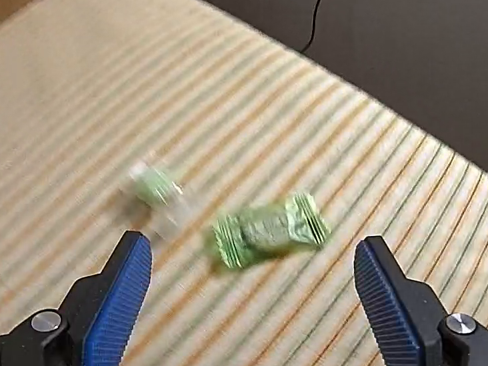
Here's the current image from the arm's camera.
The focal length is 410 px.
the green packet seen at 252,235 size along longest axis (centimetres) = 5
the green packet seen at 252,235 est. width (centimetres) = 2
the green packet seen at 252,235 depth (centimetres) = 17
